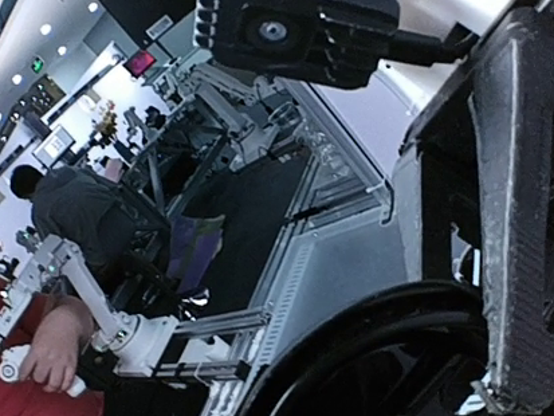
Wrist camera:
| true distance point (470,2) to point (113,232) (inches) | 107 |
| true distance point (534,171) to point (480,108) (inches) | 1 |
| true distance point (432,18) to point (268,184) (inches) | 124 |
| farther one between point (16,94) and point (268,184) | point (16,94) |
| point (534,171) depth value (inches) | 3 |
